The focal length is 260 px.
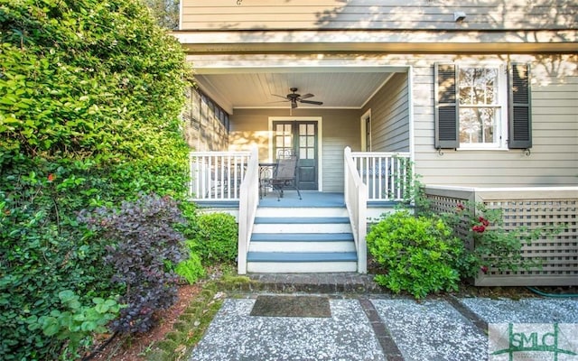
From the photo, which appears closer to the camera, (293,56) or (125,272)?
(125,272)

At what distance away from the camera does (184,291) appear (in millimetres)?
2752

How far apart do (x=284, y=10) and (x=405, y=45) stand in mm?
2077

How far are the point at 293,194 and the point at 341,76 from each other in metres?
2.60

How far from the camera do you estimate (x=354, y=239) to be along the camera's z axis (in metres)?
3.37

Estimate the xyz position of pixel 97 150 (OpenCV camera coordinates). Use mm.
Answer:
(-1674, -265, 2242)

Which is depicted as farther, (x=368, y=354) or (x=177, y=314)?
(x=177, y=314)

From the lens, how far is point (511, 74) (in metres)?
4.02

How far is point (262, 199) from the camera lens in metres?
4.70

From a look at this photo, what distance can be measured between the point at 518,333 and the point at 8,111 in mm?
4097

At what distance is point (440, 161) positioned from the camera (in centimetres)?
408

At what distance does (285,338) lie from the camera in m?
2.03

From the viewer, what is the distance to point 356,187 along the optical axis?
134 inches

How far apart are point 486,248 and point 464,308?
667mm

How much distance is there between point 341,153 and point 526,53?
13.0 feet

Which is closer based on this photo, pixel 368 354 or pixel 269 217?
pixel 368 354

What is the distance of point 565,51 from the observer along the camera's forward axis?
4.04 m

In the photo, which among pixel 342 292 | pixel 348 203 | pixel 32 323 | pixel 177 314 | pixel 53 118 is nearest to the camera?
pixel 32 323

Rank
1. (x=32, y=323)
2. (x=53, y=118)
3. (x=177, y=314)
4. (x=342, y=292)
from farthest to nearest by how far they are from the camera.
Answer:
(x=342, y=292) > (x=177, y=314) > (x=53, y=118) > (x=32, y=323)

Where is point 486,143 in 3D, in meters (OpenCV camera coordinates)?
(3.21, -0.59, 4.16)

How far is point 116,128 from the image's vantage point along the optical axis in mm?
2340

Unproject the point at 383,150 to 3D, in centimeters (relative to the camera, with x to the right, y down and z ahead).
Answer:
(197, -63, 534)

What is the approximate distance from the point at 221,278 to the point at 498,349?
259 cm
